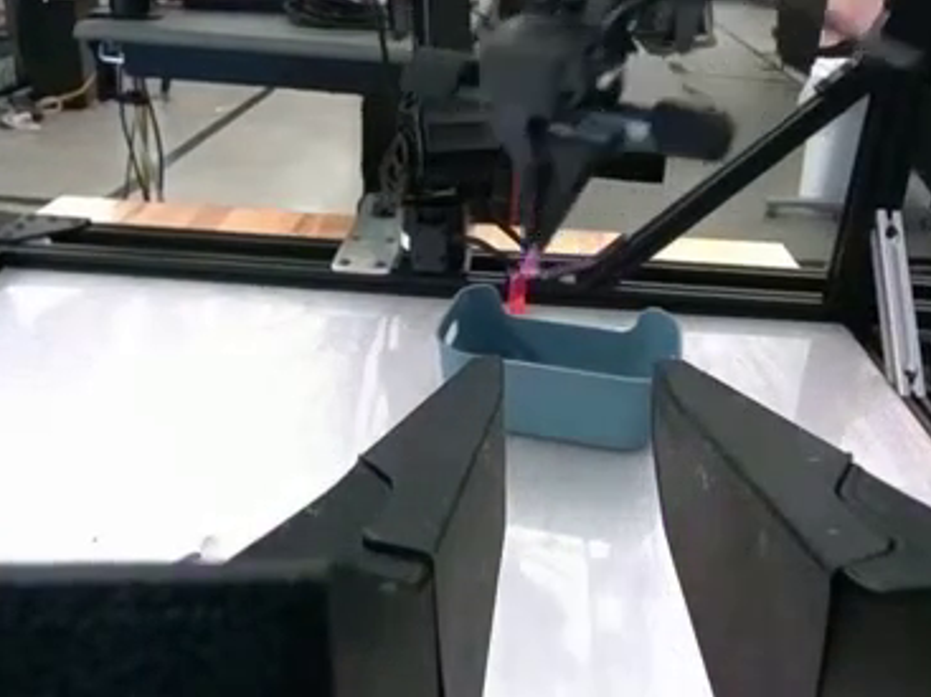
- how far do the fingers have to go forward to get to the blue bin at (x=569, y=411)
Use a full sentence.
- Depth-wise, along the approach, the blue bin lies in front of the fingers by 34.2cm.
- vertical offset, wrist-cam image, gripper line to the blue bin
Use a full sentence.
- On the wrist cam picture, the blue bin is away from where the fingers aim, vertically, by 20.8cm down.
